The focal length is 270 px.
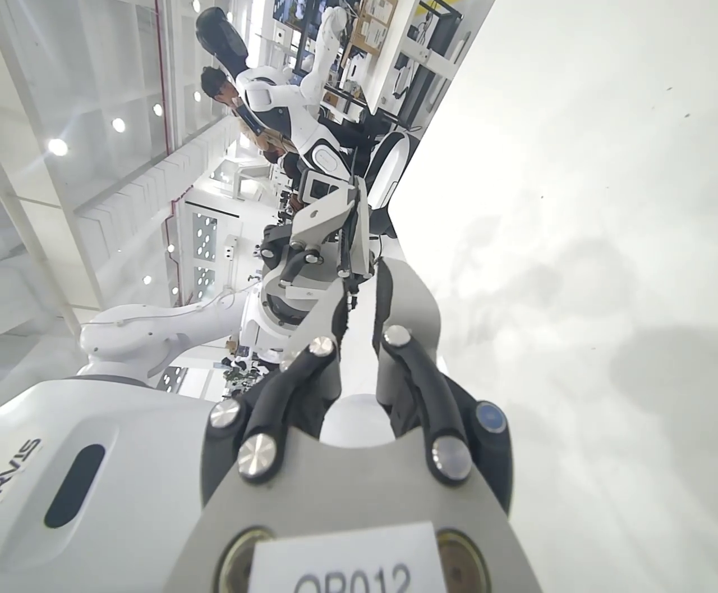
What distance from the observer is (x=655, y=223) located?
0.164 meters

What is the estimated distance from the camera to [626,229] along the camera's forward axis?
0.177 meters

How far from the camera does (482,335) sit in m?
0.270

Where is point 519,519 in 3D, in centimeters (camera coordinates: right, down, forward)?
(12.2, 18.5, 19.7)

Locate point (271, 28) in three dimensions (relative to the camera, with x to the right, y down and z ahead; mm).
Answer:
(-1418, -3911, 3815)

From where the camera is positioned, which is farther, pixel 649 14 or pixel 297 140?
pixel 297 140

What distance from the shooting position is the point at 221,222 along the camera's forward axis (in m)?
5.386

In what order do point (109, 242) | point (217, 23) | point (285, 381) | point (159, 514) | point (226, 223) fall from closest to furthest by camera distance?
point (285, 381)
point (159, 514)
point (217, 23)
point (109, 242)
point (226, 223)

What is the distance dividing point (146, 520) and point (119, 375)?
0.773ft

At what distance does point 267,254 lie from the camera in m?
0.166

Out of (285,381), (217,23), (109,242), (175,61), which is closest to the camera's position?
(285,381)

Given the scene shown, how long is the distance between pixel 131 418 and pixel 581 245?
0.535 m

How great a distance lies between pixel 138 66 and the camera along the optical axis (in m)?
3.656

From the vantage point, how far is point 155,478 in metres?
0.300

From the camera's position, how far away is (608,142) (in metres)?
0.198

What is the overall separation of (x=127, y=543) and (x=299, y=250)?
37.8cm

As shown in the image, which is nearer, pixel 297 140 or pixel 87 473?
pixel 87 473

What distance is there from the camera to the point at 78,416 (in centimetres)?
29.9

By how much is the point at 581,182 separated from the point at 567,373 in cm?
15.6

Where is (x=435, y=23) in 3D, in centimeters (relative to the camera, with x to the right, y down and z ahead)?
(54.7, -200.4, 193.6)

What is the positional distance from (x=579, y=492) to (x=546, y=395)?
62 mm

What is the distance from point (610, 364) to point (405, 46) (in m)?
1.575

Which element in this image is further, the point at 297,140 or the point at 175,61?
the point at 175,61
